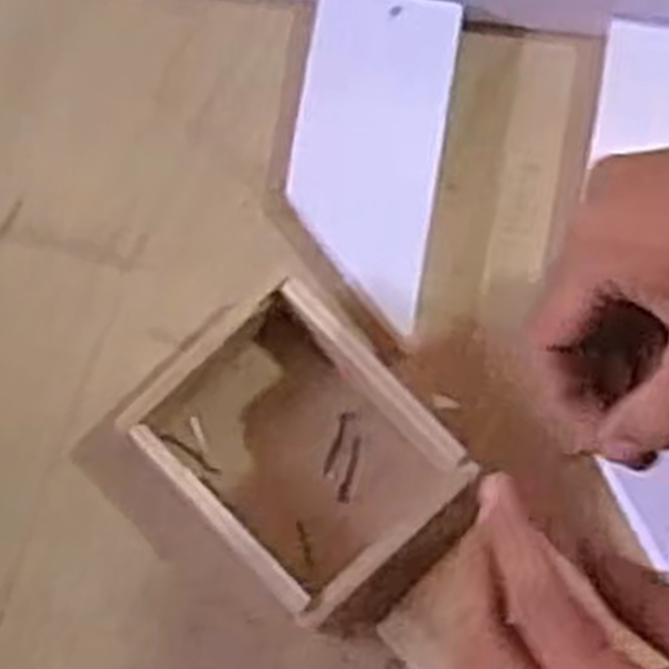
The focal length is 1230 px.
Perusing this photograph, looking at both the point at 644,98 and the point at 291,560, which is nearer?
the point at 291,560

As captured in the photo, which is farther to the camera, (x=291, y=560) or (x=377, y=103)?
(x=377, y=103)

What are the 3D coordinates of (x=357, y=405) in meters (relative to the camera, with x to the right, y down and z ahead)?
(0.011, 0.034, 0.577)

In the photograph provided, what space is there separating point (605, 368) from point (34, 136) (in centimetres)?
34.1

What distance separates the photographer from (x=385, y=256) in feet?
1.936

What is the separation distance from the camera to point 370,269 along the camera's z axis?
589 millimetres

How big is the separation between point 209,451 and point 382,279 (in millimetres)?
115

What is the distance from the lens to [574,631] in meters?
0.366

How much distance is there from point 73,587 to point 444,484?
0.178 metres

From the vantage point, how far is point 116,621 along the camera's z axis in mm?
553

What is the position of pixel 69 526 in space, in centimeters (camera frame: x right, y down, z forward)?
(-12.5, 9.1, 57.2)

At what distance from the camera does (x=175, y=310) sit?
2.006 ft

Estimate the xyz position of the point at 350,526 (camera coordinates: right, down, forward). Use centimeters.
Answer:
(0.7, 8.8, 55.7)

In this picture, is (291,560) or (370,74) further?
(370,74)

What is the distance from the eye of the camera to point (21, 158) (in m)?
0.630

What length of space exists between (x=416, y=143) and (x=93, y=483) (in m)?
0.226

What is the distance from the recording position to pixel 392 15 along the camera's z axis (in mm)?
625

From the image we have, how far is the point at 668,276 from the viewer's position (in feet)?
1.276

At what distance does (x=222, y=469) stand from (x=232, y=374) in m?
0.046

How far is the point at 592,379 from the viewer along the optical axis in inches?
16.70
